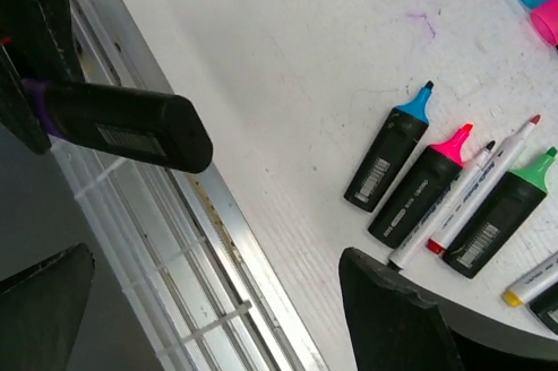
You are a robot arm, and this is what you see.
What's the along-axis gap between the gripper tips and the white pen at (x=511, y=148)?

13.2 centimeters

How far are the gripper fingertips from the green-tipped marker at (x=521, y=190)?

23.4 centimeters

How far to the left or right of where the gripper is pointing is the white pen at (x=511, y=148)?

right: 18.8 centimeters

